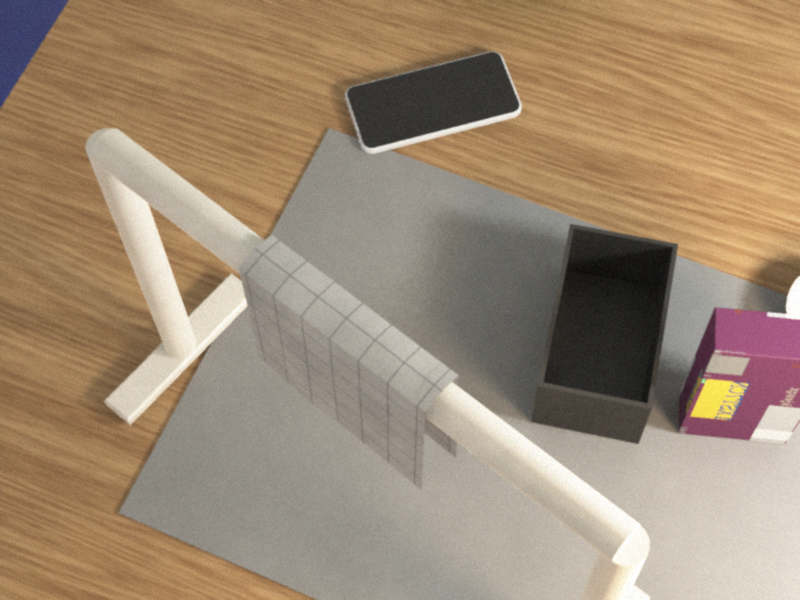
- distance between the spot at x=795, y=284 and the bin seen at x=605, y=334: 0.17 m
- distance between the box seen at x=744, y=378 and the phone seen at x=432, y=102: 0.43 m
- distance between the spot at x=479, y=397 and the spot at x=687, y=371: 0.18 m
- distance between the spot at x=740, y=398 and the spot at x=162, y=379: 0.48 m
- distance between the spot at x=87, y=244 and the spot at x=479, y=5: 0.45 m
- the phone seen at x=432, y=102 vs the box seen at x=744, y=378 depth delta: 0.26 m
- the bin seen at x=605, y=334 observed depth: 1.24 m
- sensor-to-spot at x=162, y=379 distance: 1.22 m
